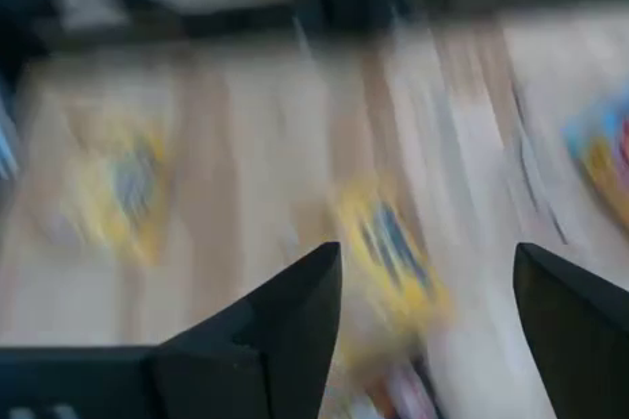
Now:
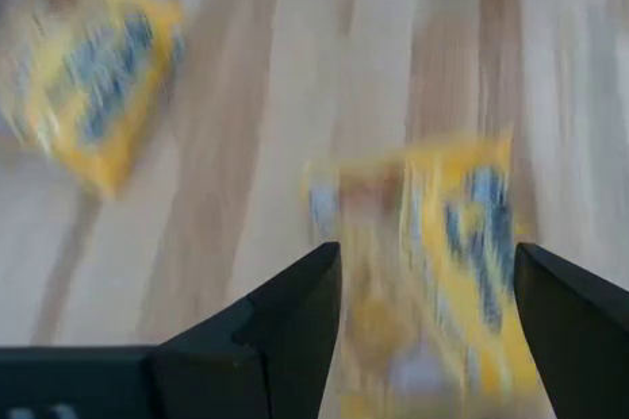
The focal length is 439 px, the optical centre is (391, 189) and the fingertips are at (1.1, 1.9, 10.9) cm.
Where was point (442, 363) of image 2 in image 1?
[374, 313]
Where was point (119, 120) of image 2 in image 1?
[147, 216]
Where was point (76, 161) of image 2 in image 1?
[125, 249]
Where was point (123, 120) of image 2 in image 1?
[150, 216]
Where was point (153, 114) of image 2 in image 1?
[165, 207]
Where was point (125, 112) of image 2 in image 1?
[149, 210]
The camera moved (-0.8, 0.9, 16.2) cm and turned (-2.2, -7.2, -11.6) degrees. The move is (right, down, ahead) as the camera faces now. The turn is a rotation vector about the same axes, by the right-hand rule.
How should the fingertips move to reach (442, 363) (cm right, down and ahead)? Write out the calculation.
Same point in image 1: (374, 313)
Lens distortion: small
Corrected for the turn = (374, 313) rotated by (2.2, 7.2, 11.6) degrees = (406, 295)
Shift in y = 295 − 363 = -68 px
Pixels from centre = 295 − 189 = 106 px
Depth = (focal length × move down − pixels from centre × move ahead) / shift = (439 × 0.9 − 106 × 16.2) / (-68) = (395.1 − 1717.2) / (-68) = -1322.1 / (-68) = 19.4 cm
Right of the camera = (x − centre x) × depth / focal length = (442 − 391) × 19.4 / 439 = 2.3 cm
Down from the camera = (y − centre y) × depth / focal length = (363 − 189) × 19.4 / 439 = 7.7 cm
From the fingertips = (right, down, depth) − fingertips = (2.3, 7.7, 19.4) − (1.1, 1.9, 10.9) = (1.2, 5.8, 8.5) cm
If I closed now, would that point be between the fingertips? no
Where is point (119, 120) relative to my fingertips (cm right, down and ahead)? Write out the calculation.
Same point in image 1: (147, 216)
Lens distortion: small
Corrected for the turn = (147, 216) rotated by (2.2, 7.2, 11.6) degrees = (216, 157)
Shift in x = 216 − 119 = 97 px
Pixels from centre = 216 − 391 = -175 px
Depth = (focal length × move right − pixels from centre × move ahead) / shift = (439 × (-0.8) − (-175) × 16.2) / 97 = (-351.2 − (-2835)) / 97 = 2483.8 / 97 = 25.6 cm
Right of the camera ≈ -16.0 cm
Down from the camera ≈ -4.1 cm
From the fingertips = (right, down, depth) − fingertips = (-16.0, -4.1, 25.6) − (1.1, 1.9, 10.9) = (-17.1, -6.0, 14.7) cm
If I closed now, would that point be between the fingertips? no
